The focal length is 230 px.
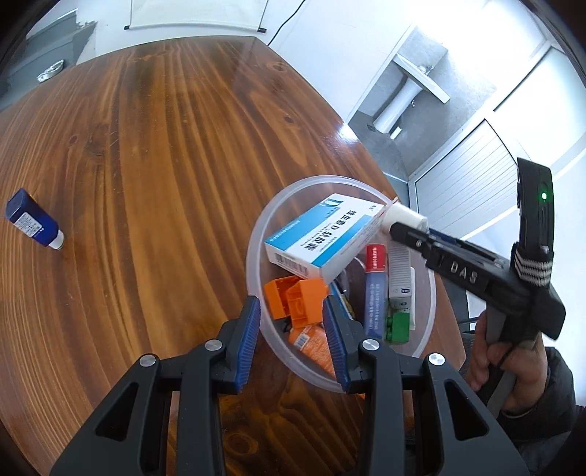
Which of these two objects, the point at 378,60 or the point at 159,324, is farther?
the point at 378,60

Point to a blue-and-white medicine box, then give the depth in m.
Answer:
(322, 234), 0.194 m

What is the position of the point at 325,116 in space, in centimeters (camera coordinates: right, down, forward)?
(6.6, -23.1, 35.7)

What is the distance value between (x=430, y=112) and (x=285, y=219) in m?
2.068

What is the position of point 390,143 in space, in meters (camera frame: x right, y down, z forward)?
(0.982, -0.981, 1.884)

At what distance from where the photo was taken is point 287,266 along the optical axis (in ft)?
0.606

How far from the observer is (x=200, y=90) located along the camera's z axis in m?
0.289

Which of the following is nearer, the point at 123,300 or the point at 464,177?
the point at 123,300

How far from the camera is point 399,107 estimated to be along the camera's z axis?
1.652 meters

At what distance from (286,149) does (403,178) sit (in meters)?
1.775

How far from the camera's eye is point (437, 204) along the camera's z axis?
124.5 centimetres

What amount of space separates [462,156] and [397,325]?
1501 mm

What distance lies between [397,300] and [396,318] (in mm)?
19

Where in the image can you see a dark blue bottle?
(33, 219)

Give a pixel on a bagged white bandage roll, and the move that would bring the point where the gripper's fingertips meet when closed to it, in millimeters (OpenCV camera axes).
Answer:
(403, 216), offset (109, -61, 65)

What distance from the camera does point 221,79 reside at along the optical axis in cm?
31.8

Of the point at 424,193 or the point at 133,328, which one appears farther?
the point at 424,193

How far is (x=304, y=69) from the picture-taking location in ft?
3.002

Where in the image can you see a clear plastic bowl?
(256,234)

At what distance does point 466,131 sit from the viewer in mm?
1044

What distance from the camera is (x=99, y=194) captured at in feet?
0.591
